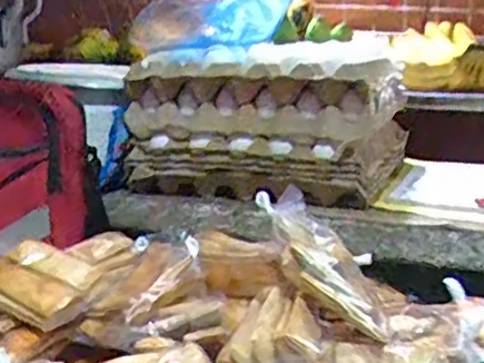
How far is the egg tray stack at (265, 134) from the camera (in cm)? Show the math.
Edges: (128, 130), (405, 130)
Actual size ≈ 34.5 cm
Size in the image = 405 - 128 = 277 px
Focal length ≈ 710 px
Depth = focal length * actual size / size in the image = 710 * 34.5 / 277 = 88.4 cm
